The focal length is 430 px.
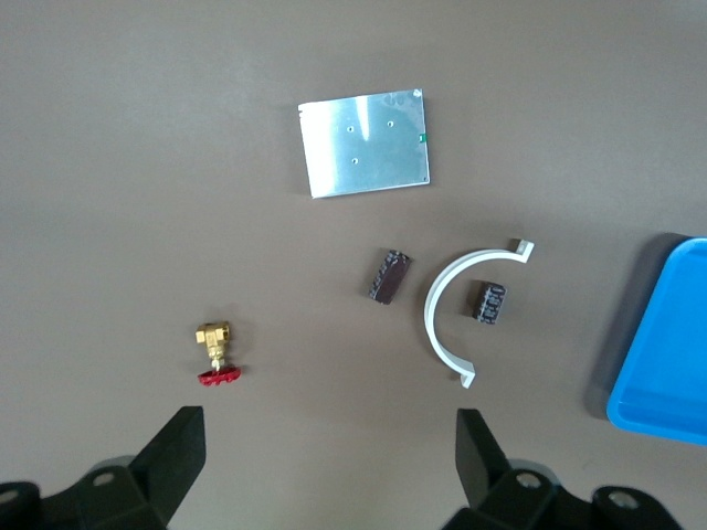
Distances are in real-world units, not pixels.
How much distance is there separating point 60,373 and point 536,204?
0.647 metres

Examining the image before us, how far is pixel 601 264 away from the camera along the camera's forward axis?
0.532m

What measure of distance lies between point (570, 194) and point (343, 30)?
32.4 cm

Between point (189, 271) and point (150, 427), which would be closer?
point (189, 271)

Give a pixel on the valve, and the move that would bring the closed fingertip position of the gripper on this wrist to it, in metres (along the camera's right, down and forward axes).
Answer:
(215, 351), offset (-0.165, 0.040, 0.367)

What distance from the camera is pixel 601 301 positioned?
545 mm

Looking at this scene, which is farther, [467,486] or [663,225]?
[663,225]

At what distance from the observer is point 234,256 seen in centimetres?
52.5

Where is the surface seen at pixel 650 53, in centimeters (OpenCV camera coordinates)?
(32.6, -24.0, 47.2)

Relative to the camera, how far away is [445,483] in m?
0.614

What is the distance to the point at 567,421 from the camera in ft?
1.934

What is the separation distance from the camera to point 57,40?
0.460 m

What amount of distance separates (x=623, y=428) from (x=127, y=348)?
2.159ft

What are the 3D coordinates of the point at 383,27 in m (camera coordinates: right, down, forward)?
(0.029, -0.263, 0.461)

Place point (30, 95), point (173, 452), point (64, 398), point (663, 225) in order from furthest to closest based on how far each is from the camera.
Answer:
point (64, 398)
point (663, 225)
point (30, 95)
point (173, 452)

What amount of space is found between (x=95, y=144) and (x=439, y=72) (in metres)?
0.399

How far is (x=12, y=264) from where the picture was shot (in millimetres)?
522

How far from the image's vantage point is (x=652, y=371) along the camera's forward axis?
567 millimetres
